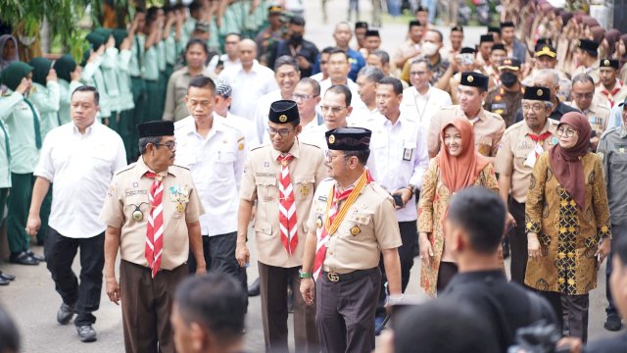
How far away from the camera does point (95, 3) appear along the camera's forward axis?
14.6 meters

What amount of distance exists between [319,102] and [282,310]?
2480mm

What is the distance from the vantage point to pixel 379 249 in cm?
702

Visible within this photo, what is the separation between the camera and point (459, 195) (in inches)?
175

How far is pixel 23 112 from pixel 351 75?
473 centimetres

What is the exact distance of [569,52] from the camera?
16.6 metres

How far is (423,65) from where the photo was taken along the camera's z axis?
1080 cm

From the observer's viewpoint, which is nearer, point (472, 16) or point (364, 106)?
point (364, 106)

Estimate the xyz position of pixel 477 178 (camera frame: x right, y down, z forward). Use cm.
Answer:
(120, 2, 757)

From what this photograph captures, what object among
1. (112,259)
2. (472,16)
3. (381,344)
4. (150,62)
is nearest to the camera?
(381,344)

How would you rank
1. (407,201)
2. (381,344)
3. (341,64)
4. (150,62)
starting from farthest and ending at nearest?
(150,62)
(341,64)
(407,201)
(381,344)

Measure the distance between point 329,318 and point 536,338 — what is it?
323 centimetres

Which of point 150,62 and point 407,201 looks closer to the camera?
point 407,201

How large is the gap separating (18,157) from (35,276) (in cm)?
127

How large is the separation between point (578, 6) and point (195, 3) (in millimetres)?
7183

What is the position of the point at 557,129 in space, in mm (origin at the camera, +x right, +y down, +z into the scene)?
(1876, -357, 7961)

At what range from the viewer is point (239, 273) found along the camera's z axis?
866 cm

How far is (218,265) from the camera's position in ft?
28.0

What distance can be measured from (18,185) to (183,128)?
3.17m

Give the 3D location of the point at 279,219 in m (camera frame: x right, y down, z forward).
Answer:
(-0.25, 0.32, 7.76)

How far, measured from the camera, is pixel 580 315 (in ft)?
26.3

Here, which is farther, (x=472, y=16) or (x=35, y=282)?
(x=472, y=16)

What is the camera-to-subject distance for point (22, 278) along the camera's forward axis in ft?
34.3
